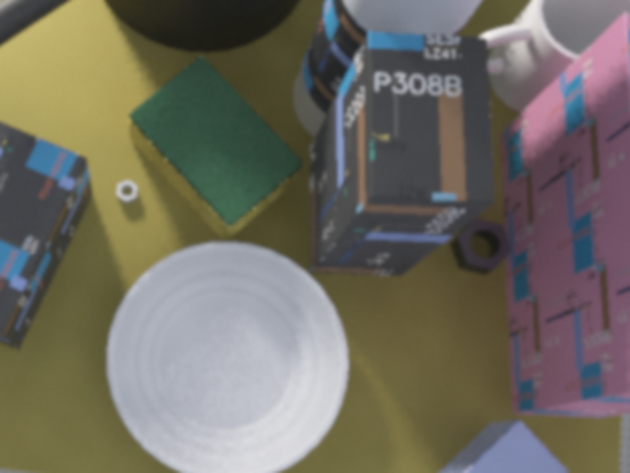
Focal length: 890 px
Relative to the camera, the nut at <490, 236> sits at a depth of 62.8 centimetres.
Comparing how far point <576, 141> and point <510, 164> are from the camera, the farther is point <510, 164>.
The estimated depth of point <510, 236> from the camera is 62.9 centimetres.
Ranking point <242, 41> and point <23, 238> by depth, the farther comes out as point <242, 41>.
